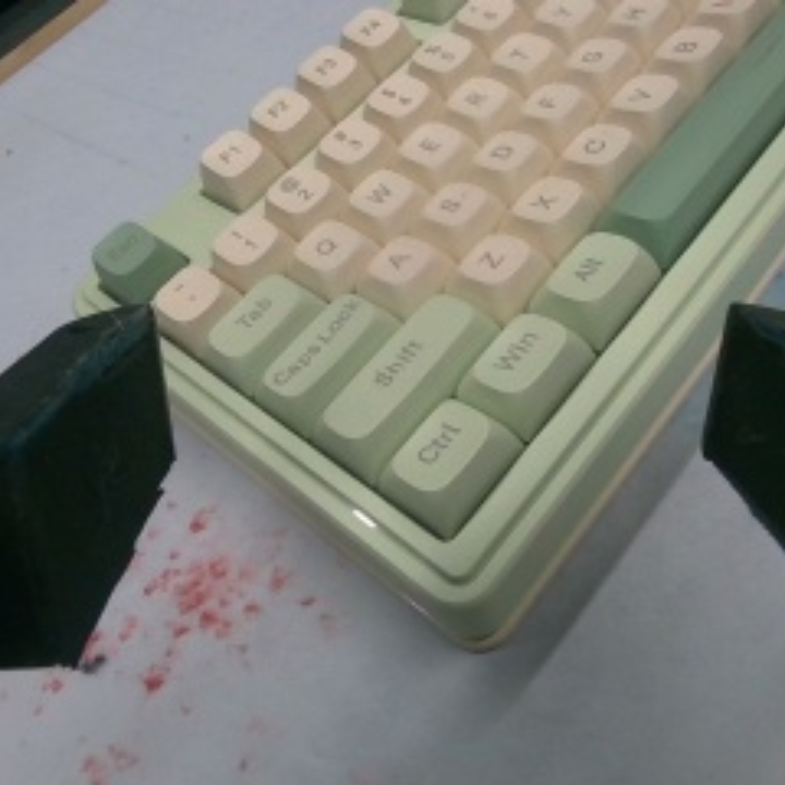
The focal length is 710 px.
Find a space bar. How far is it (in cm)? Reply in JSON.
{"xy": [659, 210], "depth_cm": 14.2}
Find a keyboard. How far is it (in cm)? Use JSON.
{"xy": [453, 253], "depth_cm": 15.6}
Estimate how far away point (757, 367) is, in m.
0.090
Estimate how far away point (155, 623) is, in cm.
15.8
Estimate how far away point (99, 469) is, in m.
0.082
